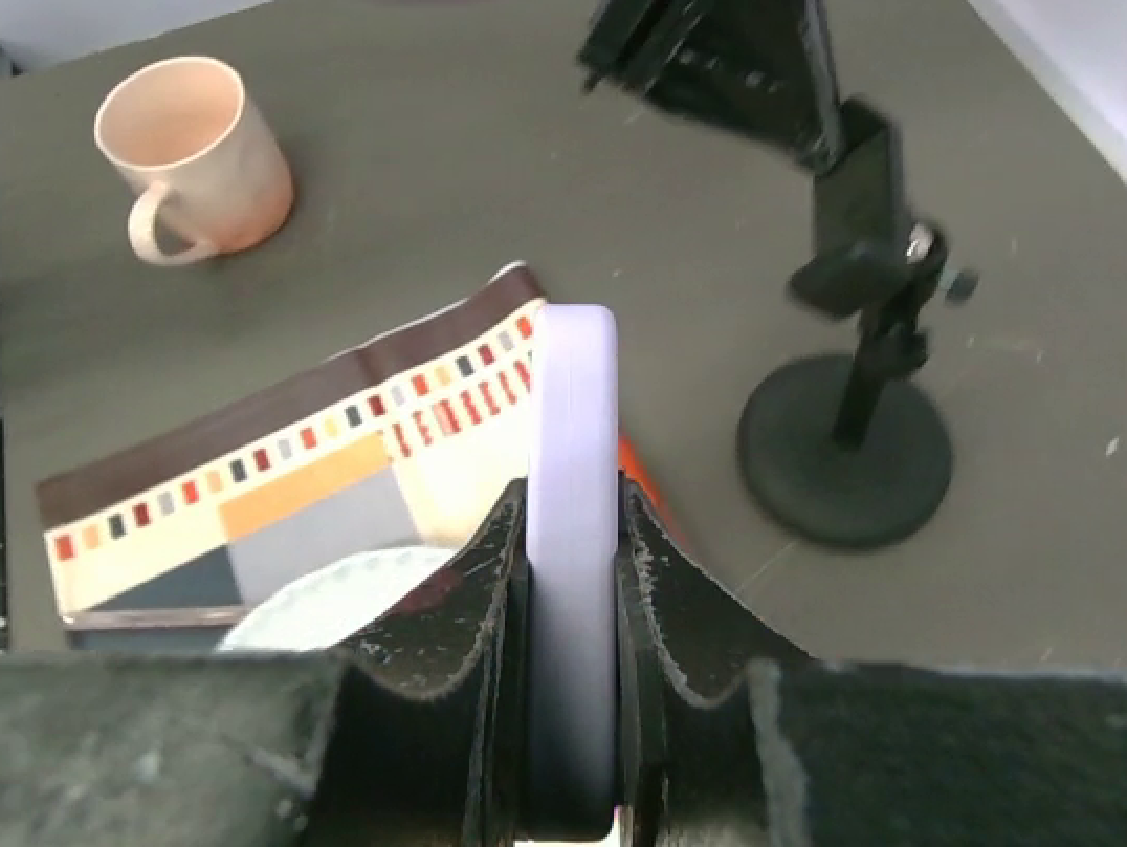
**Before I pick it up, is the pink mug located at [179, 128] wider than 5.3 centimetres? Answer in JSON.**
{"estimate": true}

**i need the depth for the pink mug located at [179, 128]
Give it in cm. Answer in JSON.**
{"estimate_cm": 50.2}

